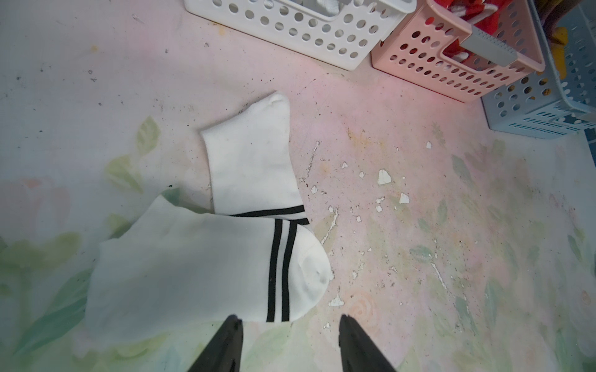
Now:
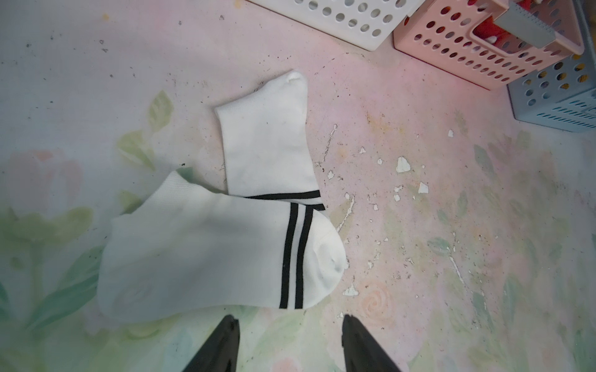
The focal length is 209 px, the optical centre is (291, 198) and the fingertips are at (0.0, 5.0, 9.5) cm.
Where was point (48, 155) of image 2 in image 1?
[37, 183]
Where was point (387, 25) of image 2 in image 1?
[363, 48]
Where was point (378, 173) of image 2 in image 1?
[360, 186]
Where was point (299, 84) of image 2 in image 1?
[281, 105]
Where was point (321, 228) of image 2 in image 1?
[305, 242]
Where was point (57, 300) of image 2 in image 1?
[46, 325]
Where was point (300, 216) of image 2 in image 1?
[284, 231]
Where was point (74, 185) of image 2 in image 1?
[62, 211]
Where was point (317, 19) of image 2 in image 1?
[298, 44]
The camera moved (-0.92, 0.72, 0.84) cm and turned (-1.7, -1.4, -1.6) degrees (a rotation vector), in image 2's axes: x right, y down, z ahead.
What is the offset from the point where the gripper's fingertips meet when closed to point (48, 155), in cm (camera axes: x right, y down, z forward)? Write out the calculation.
Same point in image 1: (37, 183)
Lens distortion: small, but non-square pixels can throw off triangulation
Estimated depth ≈ 13.2 cm
Right of the camera = (x − centre x) × depth / focal length = (48 − 291) × 13.2 / 209 = -15.3 cm
Down from the camera = (y − centre y) × depth / focal length = (155 − 198) × 13.2 / 209 = -2.7 cm
Offset = (right, down, depth) − fingertips = (-15.3, -2.7, 13.2) − (0.0, 5.0, 9.5) = (-15.3, -7.7, 3.7) cm
Between the fingers? no
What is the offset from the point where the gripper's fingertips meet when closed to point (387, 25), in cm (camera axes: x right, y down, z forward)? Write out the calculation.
Same point in image 1: (363, 48)
Lens distortion: small, but non-square pixels can throw off triangulation
Estimated depth ≈ 21.0 cm
Right of the camera ≈ 9.7 cm
Down from the camera ≈ -16.4 cm
Offset = (right, down, depth) − fingertips = (9.7, -16.4, 21.0) − (0.0, 5.0, 9.5) = (9.7, -21.4, 11.5) cm
Between the fingers? no
